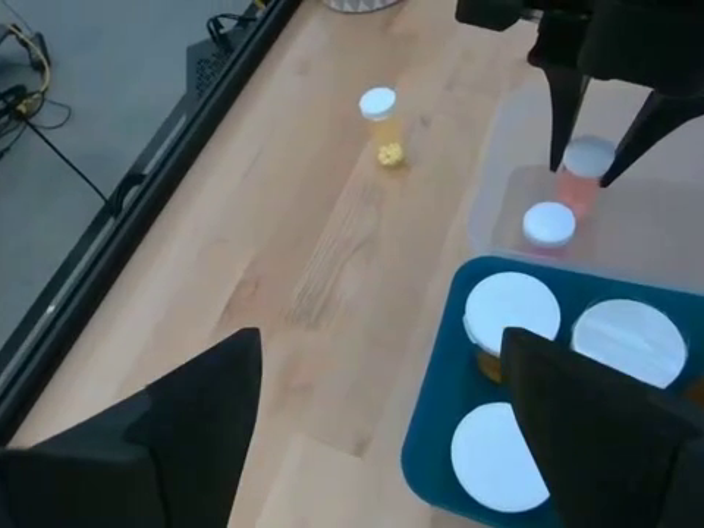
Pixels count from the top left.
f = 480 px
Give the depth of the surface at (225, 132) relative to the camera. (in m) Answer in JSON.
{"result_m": 0.456}
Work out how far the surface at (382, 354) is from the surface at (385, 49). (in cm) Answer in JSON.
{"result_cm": 30.8}
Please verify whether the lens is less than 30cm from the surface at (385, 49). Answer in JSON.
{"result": false}
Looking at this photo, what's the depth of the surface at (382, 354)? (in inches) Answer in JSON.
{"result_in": 12.2}
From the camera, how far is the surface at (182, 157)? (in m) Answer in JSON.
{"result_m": 0.435}
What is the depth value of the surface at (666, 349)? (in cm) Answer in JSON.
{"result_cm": 20.8}
